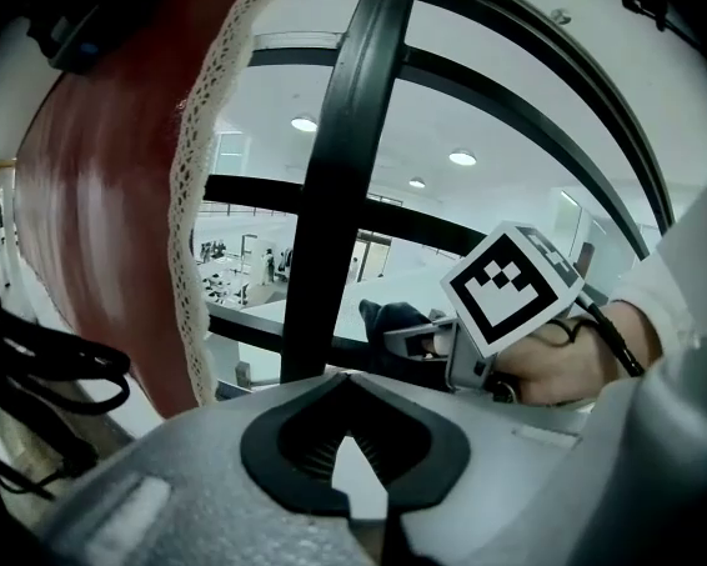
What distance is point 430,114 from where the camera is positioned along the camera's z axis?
10.052 feet

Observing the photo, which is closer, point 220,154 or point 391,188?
point 220,154

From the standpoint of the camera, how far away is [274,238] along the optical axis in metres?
7.306

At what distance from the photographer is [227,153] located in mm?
3716

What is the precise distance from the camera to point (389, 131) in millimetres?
4179

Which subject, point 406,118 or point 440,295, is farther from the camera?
point 406,118

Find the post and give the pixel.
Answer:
[341, 180]

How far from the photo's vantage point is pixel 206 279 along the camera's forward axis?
3.479 metres

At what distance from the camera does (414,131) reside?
12.678 feet

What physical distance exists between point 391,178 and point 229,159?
5.487 metres

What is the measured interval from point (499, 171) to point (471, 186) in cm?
117.9

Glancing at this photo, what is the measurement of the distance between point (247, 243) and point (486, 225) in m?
8.593

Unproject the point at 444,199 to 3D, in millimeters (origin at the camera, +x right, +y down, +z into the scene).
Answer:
(3246, -2975, 6120)

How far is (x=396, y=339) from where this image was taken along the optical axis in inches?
7.90

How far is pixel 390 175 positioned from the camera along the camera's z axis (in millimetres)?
6526

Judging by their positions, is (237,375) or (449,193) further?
(449,193)

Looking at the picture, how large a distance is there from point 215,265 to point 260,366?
3.198 m

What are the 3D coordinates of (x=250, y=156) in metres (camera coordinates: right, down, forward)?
(-2.605, -3.252, 3.924)
